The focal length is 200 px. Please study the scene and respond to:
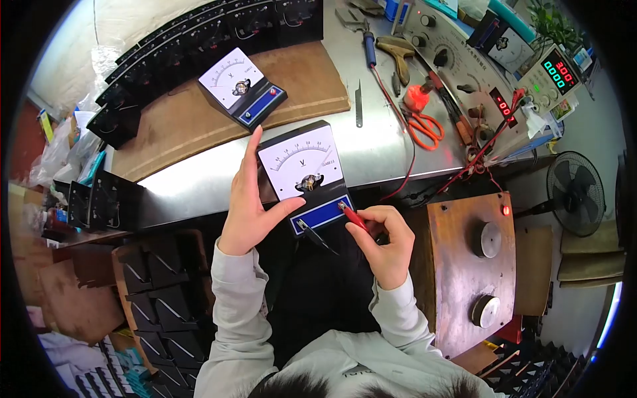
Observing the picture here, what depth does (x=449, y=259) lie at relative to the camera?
0.404 m

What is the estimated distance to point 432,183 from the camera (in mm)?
516

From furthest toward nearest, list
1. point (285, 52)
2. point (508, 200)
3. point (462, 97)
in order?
1. point (508, 200)
2. point (285, 52)
3. point (462, 97)

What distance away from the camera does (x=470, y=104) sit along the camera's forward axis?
0.305m

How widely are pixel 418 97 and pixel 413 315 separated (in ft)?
1.276

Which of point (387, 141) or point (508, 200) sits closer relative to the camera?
point (387, 141)

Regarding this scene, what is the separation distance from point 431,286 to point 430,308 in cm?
6.8

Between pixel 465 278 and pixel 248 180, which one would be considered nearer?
pixel 248 180

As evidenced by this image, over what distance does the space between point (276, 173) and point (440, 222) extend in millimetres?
385

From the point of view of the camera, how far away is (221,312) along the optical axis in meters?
0.254

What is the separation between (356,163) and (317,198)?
93 mm

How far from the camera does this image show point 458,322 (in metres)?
0.372

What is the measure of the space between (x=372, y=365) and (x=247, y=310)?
0.210 m

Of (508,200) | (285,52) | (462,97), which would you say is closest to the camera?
(462,97)

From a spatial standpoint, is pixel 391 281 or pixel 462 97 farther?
pixel 462 97

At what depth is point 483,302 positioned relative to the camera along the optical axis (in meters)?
0.371

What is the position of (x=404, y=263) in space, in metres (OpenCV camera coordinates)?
(0.115, 0.084, 0.254)

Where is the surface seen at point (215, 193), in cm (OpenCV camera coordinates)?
(-17.2, -1.3, 30.0)

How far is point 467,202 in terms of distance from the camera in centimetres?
43.0

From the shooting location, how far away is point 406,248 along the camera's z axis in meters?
0.246

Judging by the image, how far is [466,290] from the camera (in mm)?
390

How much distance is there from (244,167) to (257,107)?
141mm

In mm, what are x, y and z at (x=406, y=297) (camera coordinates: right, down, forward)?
(131, 146, 267)
